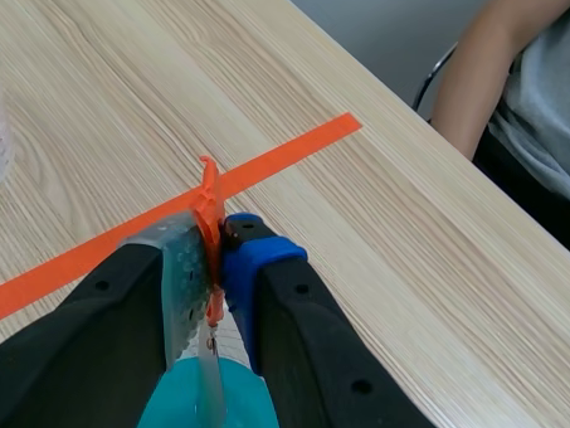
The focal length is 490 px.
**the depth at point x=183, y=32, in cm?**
approx. 45.3cm

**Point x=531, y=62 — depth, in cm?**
approx. 66.4cm

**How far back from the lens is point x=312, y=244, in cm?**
approx. 35.8cm

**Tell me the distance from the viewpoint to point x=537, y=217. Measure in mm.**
approx. 659mm

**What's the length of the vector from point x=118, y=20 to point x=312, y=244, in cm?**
approx. 27.3cm

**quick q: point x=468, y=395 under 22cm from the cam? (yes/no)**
no

